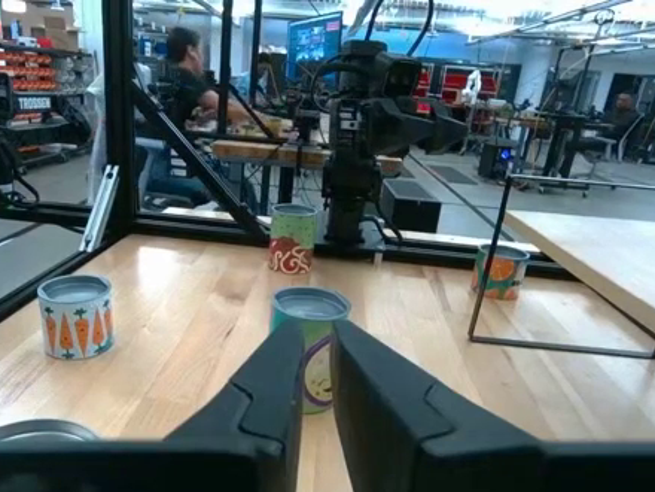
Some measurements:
Relative to the gripper, the can at (72, 295) is on the left.
